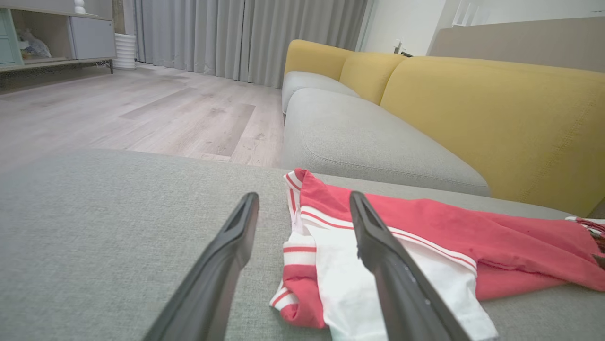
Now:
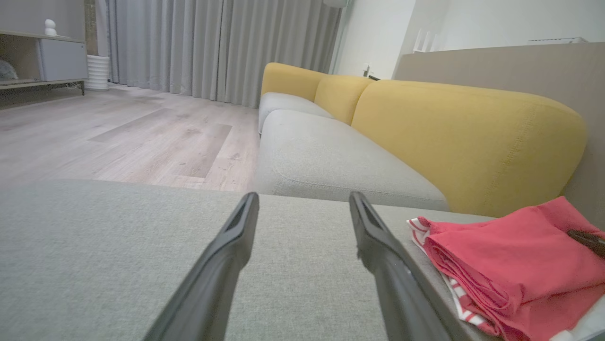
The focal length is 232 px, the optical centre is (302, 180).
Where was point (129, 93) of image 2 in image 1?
[155, 72]
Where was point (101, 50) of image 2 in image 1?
[128, 29]
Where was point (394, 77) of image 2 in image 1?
[429, 54]
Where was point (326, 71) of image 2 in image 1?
[352, 48]
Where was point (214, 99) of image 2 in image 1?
[237, 79]
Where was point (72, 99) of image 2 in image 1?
[102, 77]
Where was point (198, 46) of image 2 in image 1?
[221, 23]
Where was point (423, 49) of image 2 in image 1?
[463, 23]
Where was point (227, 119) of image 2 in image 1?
[250, 99]
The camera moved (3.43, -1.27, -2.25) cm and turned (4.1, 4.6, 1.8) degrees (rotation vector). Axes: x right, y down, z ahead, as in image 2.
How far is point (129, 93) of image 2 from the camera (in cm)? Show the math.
Match in image 1: (155, 72)
Lens distortion: small
Without the rotation = (155, 72) rotated by (-4.1, -4.6, -1.8) degrees = (129, 91)
Shift in y = 91 - 93 = -2 px, too small to triangulate
Depth ≈ 267.3 cm
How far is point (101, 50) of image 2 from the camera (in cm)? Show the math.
Match in image 1: (128, 29)
Lens distortion: too large to triangulate
Depth ≈ 263.5 cm
